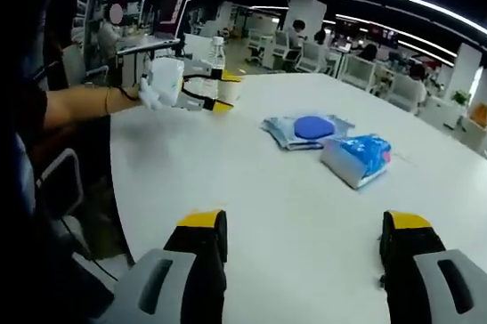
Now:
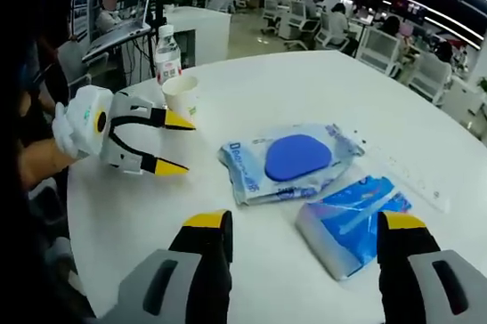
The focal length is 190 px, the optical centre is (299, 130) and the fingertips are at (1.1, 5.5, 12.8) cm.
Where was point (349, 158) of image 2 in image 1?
[346, 129]
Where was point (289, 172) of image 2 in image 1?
[312, 134]
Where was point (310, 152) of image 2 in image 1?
[321, 125]
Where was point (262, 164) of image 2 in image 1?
[292, 130]
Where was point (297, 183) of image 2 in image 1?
[317, 140]
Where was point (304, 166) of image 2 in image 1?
[320, 131]
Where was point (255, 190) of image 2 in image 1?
[293, 140]
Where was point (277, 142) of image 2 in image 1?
[299, 119]
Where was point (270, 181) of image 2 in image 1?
[300, 137]
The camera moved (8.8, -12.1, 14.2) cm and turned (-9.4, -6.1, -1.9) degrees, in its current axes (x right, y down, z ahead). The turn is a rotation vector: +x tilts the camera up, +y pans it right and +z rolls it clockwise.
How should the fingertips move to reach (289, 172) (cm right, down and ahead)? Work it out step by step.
In image 1: (312, 134)
Lens distortion: small
Without the rotation = (312, 134) rotated by (9.4, 6.1, 1.9) degrees = (333, 103)
Disparity in y = 103 - 172 = -69 px
Pixels from centre = 103 - 130 = -27 px
Depth = (focal length · move down - pixels from centre · move ahead) / disparity = (190 · (-12.1) - (-27) · 14.2) / (-69) = (-2299 - (-383.4)) / (-69) = -1915.6 / (-69) = 27.8 cm
Right of the camera = (x - centre x) · depth / focal length = (289 - 299) · 27.8 / 190 = -1.5 cm
Down from the camera = (y - centre y) · depth / focal length = (172 - 130) · 27.8 / 190 = 6.1 cm
From the fingertips = (right, down, depth) - fingertips = (-1.5, 6.1, 27.8) - (1.1, 5.5, 12.8) = (-2.6, 0.6, 15.0) cm
Would the fingertips close on that exact spot? no
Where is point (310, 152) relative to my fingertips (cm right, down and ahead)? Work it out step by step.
In image 1: (321, 125)
Lens distortion: small
Without the rotation = (321, 125) rotated by (9.4, 6.1, 1.9) degrees = (343, 94)
Disparity in y = 94 - 152 = -58 px
Pixels from centre = 94 - 130 = -36 px
Depth = (focal length · move down - pixels from centre · move ahead) / disparity = (190 · (-12.1) - (-36) · 14.2) / (-58) = (-2299 - (-511.2)) / (-58) = -1787.8 / (-58) = 30.8 cm
Right of the camera = (x - centre x) · depth / focal length = (310 - 299) · 30.8 / 190 = 1.8 cm
Down from the camera = (y - centre y) · depth / focal length = (152 - 130) · 30.8 / 190 = 3.6 cm
From the fingertips = (right, down, depth) - fingertips = (1.8, 3.6, 30.8) - (1.1, 5.5, 12.8) = (0.7, -1.9, 18.0) cm
Would the fingertips close on that exact spot? no
